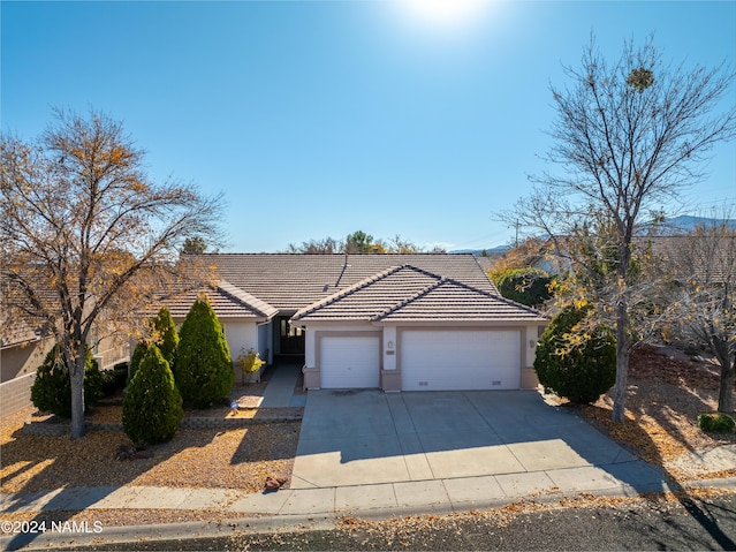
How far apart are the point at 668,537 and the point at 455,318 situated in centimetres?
799

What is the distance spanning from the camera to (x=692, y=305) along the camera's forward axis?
887 centimetres

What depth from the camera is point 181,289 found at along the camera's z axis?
13.0m

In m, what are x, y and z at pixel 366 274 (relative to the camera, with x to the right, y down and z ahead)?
(-0.06, -0.05, 20.64)

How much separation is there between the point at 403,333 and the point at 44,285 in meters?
9.90

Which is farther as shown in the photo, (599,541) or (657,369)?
(657,369)

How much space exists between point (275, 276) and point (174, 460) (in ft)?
38.5

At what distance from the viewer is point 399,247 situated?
54.5m

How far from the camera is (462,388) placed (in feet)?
45.7

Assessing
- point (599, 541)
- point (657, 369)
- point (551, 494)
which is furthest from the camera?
point (657, 369)

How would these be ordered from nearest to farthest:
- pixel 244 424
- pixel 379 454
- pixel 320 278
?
1. pixel 379 454
2. pixel 244 424
3. pixel 320 278

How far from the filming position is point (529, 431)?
10392 mm

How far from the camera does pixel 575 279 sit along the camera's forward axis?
10142 mm

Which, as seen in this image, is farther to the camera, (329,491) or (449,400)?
(449,400)

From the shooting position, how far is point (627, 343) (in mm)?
10405

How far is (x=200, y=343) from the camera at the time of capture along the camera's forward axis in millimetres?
12498

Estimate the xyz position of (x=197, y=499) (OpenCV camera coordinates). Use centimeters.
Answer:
(-316, 415, 766)

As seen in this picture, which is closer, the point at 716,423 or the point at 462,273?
the point at 716,423

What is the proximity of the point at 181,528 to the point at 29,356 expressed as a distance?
13.1 m

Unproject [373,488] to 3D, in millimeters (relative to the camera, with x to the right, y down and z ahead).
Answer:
(108, 4016, 7819)

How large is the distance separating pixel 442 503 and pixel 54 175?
10.9 metres

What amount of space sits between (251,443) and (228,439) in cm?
73

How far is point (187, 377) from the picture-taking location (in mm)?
12139
